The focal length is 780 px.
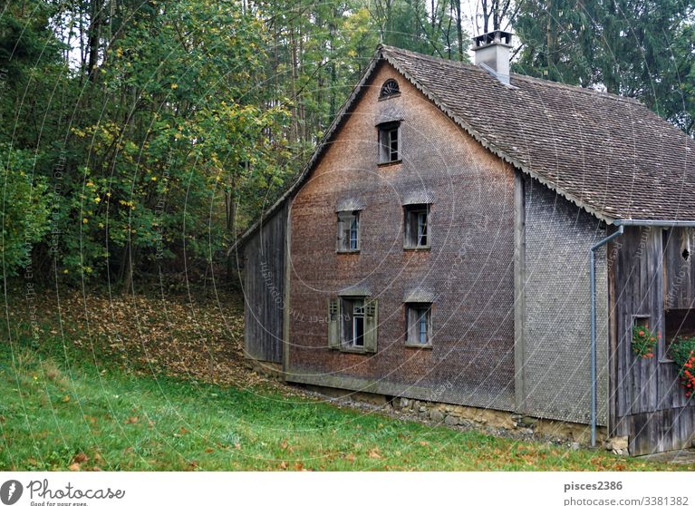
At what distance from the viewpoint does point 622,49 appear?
39.2 m

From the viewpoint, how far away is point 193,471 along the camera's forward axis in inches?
480

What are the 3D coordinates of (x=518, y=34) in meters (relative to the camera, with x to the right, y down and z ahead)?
(8.88, -11.34, 40.40)

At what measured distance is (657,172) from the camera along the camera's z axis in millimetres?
22268

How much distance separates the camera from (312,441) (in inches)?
638

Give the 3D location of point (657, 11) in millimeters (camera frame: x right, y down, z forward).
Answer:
(15368, -11976, 38674)

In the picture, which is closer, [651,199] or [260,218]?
[651,199]

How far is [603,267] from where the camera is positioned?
18416 mm

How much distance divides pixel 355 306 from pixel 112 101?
13.7 m

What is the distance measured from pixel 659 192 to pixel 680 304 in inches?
116

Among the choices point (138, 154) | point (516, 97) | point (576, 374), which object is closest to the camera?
point (576, 374)

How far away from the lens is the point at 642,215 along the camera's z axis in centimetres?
1837

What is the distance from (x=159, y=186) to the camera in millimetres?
27143

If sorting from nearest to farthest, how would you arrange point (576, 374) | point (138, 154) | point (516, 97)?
1. point (576, 374)
2. point (516, 97)
3. point (138, 154)

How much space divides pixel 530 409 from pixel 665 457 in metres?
3.43

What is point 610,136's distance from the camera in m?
24.1

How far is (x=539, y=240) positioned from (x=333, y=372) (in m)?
8.80

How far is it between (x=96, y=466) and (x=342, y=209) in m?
14.7

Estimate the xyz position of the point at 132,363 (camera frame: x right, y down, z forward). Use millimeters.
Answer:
(-7199, 3691, 26085)

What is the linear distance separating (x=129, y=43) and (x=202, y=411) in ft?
45.9

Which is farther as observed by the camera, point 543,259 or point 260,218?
point 260,218

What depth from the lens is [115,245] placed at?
3418 cm

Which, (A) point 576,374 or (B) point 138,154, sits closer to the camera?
(A) point 576,374
